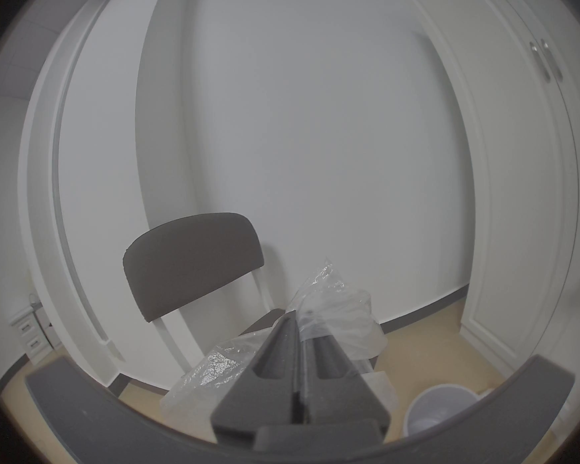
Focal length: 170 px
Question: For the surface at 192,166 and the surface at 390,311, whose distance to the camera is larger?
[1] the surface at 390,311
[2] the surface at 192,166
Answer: 1

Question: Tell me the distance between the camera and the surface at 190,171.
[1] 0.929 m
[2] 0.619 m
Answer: 2

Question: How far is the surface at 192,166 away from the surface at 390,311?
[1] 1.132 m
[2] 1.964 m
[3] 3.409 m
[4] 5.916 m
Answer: 1

